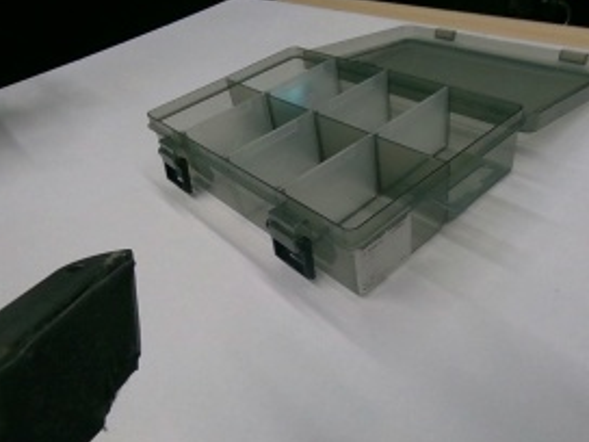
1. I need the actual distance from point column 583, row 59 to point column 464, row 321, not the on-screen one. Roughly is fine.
10 inches
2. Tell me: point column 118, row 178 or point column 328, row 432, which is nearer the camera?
point column 328, row 432
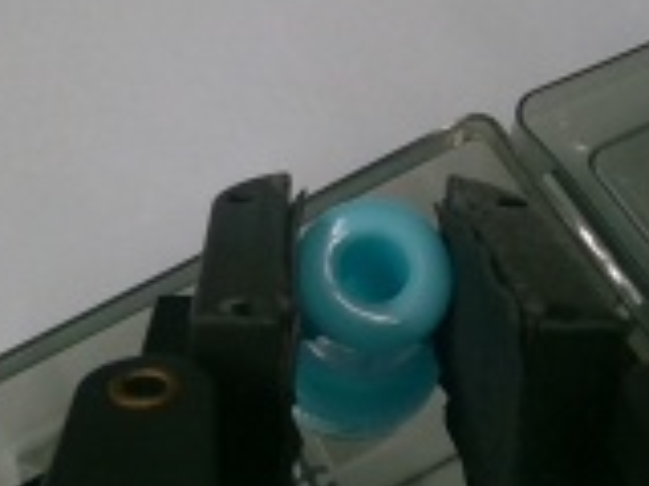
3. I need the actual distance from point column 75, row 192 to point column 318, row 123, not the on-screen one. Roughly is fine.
3 inches
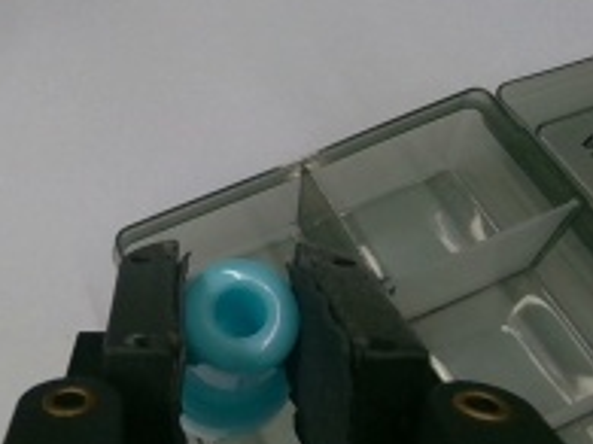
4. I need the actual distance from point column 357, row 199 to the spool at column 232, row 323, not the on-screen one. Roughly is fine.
6 inches
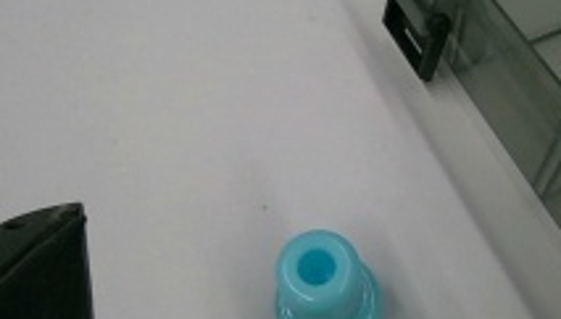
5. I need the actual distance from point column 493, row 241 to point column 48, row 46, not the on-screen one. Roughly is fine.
7 inches
